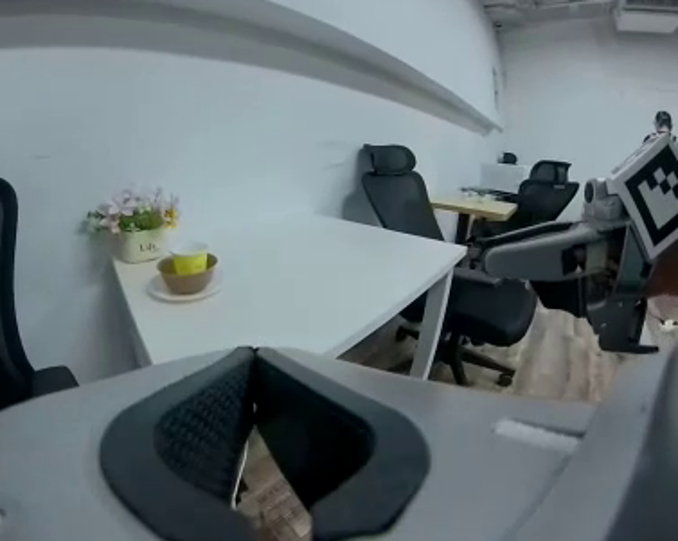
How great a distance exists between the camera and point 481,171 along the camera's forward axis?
3.072 meters

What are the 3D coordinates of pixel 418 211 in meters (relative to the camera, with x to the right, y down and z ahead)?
(0.412, -0.291, 1.412)

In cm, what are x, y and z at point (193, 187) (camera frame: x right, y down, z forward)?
(-42.3, -24.0, 69.2)

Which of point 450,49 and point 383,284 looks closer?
point 383,284

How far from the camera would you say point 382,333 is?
1.745 m

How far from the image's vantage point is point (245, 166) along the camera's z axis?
0.815 m

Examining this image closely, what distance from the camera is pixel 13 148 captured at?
28.0cm

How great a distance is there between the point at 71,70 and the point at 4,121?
0.211 m

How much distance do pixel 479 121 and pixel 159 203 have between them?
12.157 ft

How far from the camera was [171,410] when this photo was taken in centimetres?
6.2

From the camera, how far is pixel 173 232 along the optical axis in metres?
0.683

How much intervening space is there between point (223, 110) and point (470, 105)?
2.411 meters

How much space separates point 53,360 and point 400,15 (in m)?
2.074

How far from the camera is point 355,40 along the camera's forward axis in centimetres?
89.4

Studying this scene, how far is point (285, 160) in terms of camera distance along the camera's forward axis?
0.943 meters

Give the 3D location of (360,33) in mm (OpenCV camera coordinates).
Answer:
(156, -941, 879)

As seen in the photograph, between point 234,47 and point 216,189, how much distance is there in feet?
1.609

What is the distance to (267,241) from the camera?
2.470ft

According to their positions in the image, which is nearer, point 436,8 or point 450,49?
point 436,8

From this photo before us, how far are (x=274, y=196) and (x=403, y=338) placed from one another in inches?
45.13

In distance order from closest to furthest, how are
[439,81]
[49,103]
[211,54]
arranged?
[49,103] → [211,54] → [439,81]

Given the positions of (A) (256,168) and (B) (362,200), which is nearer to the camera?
(A) (256,168)

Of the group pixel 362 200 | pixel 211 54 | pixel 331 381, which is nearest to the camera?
pixel 331 381
